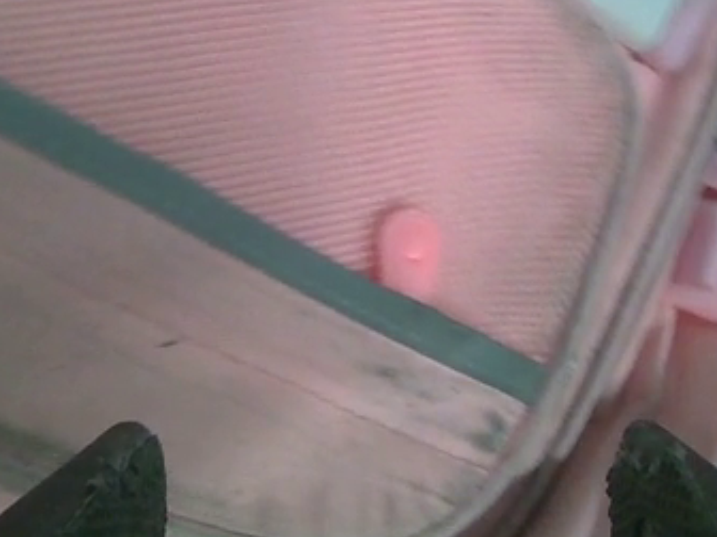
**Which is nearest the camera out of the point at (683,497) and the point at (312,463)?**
the point at (683,497)

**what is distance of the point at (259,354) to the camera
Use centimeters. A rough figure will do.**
~17 cm

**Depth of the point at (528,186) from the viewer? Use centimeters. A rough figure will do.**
~21 cm

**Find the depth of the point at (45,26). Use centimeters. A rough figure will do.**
~16 cm

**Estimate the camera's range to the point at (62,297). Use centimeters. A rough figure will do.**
~15 cm

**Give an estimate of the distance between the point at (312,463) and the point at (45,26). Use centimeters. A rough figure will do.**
~10 cm

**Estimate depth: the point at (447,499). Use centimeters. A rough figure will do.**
~18 cm

